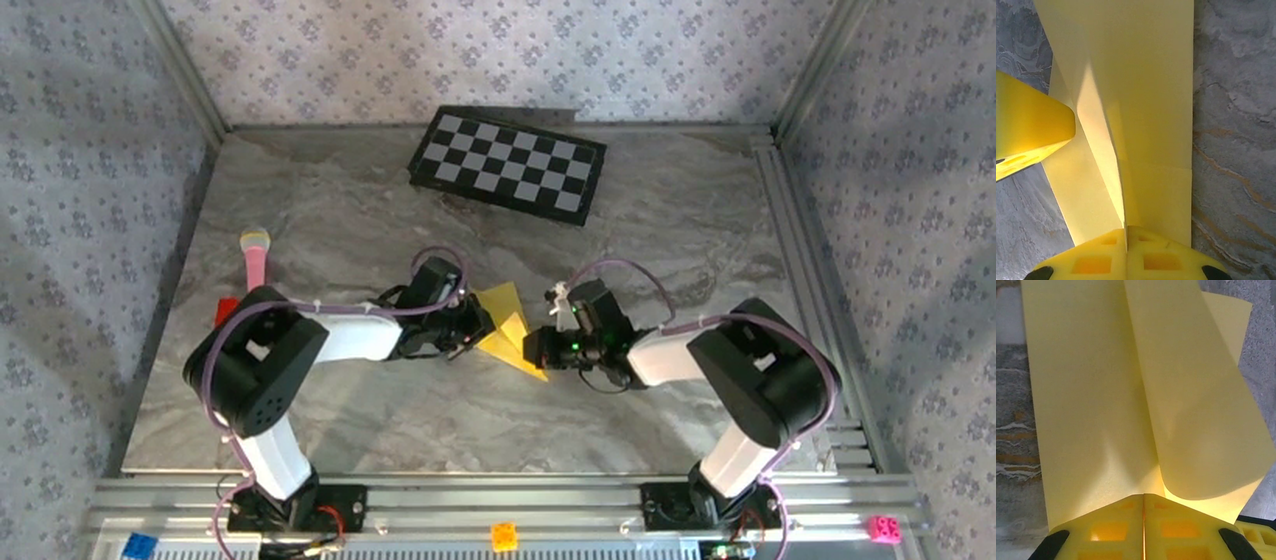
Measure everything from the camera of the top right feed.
Q: what's the forward distance to the layered paper @ x=1149, y=92 from the fingertips along the tool axis
[inches] Use a full sentence.
A: The forward offset of the layered paper @ x=1149, y=92 from the gripper's fingertips along the tool axis is 0.9 inches.
Q: L/R offset to the layered paper @ x=1149, y=92 from the tips? [inches] Use a full sentence.
A: Compared with the fingertips, the layered paper @ x=1149, y=92 sits off to the side by 0.3 inches to the right.
